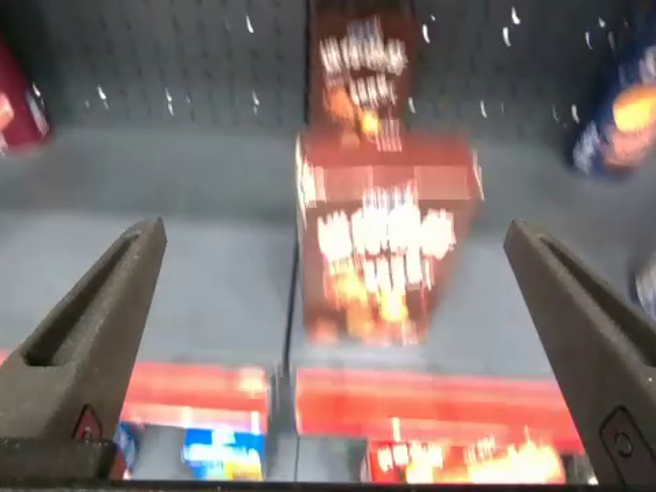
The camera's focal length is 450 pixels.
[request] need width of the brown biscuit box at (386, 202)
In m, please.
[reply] 0.099 m
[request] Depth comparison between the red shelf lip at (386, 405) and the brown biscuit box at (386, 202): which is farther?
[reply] The red shelf lip
